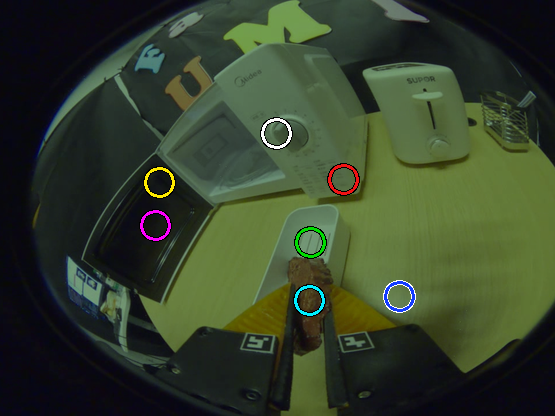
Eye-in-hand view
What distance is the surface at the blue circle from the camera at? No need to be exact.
0.13 m

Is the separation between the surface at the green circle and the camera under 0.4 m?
Yes

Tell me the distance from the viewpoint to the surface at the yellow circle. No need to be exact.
0.38 m

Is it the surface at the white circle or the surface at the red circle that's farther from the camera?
The surface at the red circle

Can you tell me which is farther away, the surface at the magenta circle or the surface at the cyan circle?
The surface at the magenta circle

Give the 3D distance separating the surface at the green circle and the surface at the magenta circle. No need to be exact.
0.37 m

